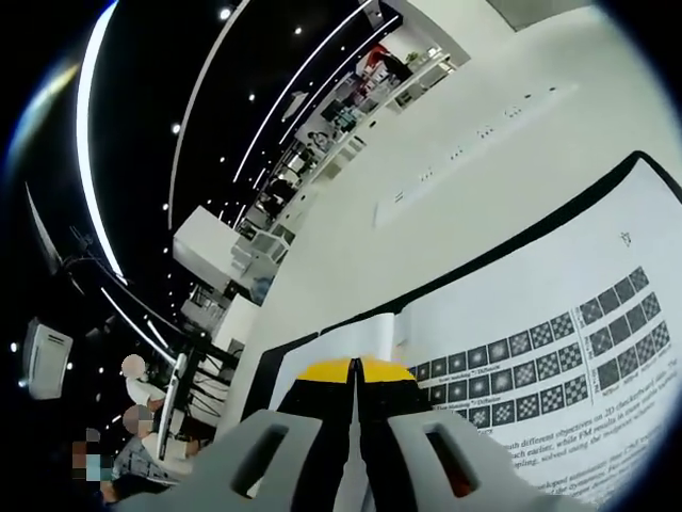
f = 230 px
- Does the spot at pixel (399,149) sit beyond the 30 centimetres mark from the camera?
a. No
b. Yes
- b
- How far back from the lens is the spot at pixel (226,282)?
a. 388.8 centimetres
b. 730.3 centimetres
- a
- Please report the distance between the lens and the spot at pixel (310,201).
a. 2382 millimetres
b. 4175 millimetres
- a
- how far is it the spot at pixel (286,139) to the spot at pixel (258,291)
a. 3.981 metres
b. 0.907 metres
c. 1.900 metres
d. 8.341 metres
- a
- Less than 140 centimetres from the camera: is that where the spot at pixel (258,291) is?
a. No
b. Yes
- a
